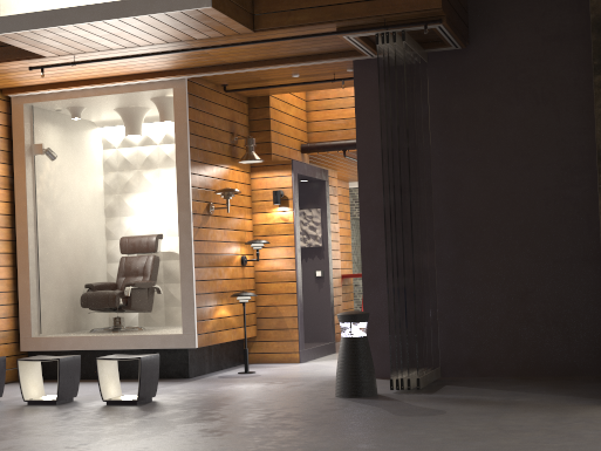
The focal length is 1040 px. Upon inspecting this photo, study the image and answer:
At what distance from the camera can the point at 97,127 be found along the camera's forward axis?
40.7 feet

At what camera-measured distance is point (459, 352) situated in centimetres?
957

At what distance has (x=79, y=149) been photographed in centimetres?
1197

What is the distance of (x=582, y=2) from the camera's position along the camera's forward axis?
933 cm

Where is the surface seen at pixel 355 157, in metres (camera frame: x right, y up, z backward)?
(0.73, 0.89, -13.73)

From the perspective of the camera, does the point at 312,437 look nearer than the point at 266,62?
Yes

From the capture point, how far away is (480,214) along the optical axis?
9552mm

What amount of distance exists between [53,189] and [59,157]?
0.39 m

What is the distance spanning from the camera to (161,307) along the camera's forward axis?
1221 centimetres

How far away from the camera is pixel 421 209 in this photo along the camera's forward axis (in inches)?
352

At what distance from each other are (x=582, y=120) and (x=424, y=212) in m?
1.67

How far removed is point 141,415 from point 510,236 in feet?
12.4

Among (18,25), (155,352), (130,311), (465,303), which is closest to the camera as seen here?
(18,25)

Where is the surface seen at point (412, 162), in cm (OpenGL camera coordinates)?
(94, 53, -870)

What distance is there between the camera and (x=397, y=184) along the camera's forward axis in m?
8.72

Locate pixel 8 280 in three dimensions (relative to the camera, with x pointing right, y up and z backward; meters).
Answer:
(-3.04, -0.58, -10.79)

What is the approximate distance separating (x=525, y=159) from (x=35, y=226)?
513 centimetres

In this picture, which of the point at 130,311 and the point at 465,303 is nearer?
the point at 465,303

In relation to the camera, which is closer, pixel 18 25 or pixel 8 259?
pixel 18 25

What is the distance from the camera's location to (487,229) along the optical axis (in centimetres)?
953

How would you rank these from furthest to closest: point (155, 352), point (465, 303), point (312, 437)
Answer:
point (155, 352), point (465, 303), point (312, 437)

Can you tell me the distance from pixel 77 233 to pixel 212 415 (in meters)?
4.80

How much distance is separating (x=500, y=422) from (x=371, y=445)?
1130 millimetres
